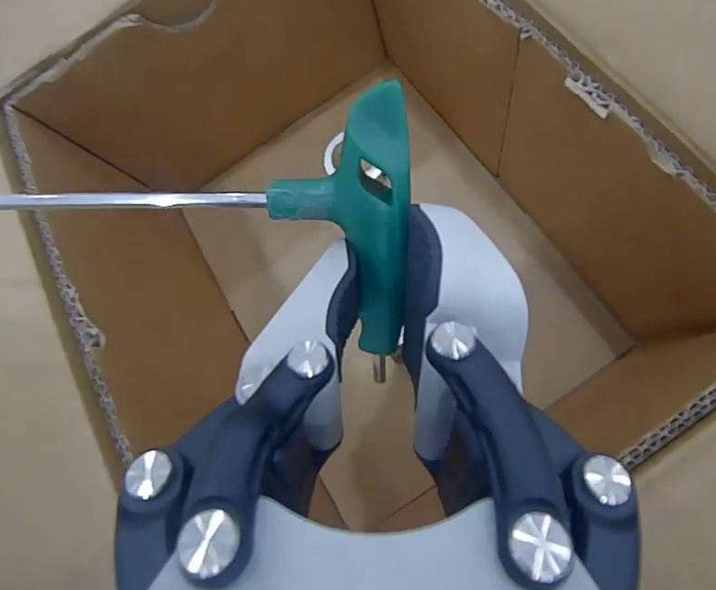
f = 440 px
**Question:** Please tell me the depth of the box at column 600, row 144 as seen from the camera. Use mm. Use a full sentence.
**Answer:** The box at column 600, row 144 lies at roughly 170 mm from the camera.

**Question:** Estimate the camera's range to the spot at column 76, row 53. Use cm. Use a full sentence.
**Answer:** From the viewpoint of this photo, the spot at column 76, row 53 is 22.6 cm away.

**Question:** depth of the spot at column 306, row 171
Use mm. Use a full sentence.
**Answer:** From the viewpoint of this photo, the spot at column 306, row 171 is 348 mm away.

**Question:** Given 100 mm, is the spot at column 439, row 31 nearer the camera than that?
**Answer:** no

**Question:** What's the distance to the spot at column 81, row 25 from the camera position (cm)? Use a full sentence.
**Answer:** The estimated depth of the spot at column 81, row 25 from the camera is 22.1 cm.

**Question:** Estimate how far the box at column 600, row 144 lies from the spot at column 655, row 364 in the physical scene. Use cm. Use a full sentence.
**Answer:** In the real scene, the spot at column 655, row 364 and the box at column 600, row 144 are separated by 10.8 cm, point to point.

